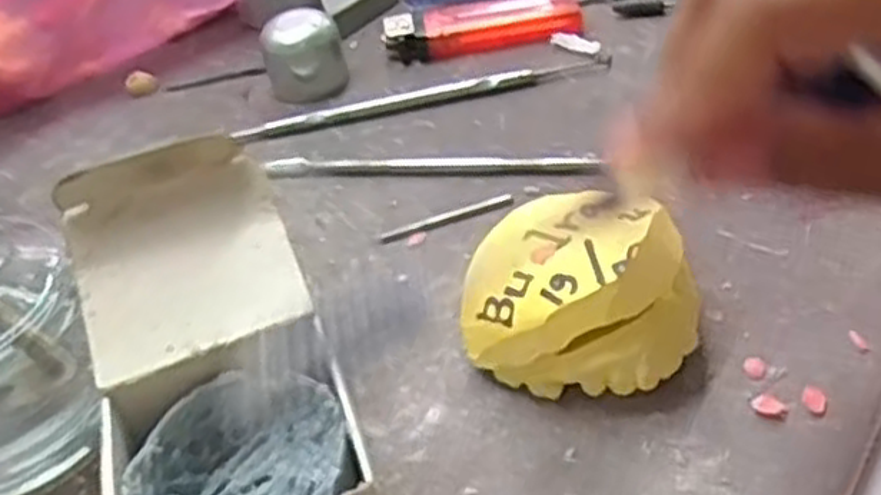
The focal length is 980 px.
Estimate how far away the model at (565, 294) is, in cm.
26.1
